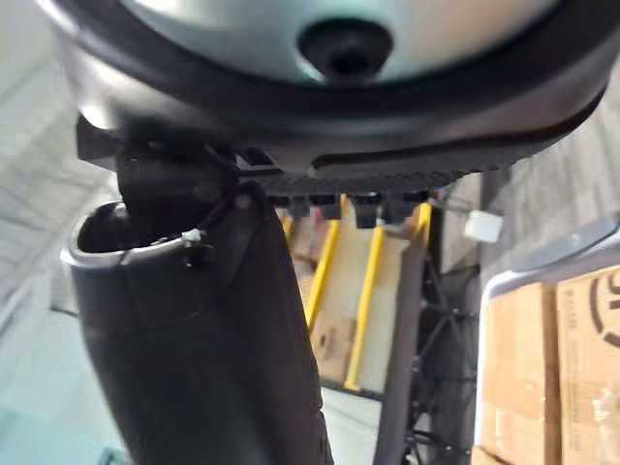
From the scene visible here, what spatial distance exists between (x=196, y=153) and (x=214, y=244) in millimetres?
19

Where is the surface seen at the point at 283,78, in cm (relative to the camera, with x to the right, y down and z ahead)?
(-0.5, -2.6, 4.9)

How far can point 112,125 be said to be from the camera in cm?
5.5

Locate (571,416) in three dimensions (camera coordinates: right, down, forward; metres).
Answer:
(0.223, 0.156, 0.249)

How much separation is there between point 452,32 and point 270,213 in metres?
0.045

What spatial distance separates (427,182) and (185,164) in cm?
5.5

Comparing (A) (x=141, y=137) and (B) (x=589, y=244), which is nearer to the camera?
(A) (x=141, y=137)

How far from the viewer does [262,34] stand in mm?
43

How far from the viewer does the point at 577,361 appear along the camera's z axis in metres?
0.263

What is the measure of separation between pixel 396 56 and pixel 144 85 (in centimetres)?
4.0

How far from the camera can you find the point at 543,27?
4.5 cm

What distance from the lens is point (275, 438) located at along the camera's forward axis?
6.6 centimetres

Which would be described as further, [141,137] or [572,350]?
[572,350]

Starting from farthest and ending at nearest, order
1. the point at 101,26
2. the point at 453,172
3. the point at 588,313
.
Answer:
the point at 588,313 → the point at 453,172 → the point at 101,26

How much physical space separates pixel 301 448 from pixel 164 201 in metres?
0.068

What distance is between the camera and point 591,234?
27.8cm

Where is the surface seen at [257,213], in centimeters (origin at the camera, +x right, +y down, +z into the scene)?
(-1.2, -0.5, 6.2)

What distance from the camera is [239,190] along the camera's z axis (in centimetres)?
6.2

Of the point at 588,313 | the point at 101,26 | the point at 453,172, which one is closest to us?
the point at 101,26

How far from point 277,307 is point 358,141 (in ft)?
0.125

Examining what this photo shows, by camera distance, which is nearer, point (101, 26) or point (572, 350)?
point (101, 26)

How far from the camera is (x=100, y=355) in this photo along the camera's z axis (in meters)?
0.052

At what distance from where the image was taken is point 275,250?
65 mm
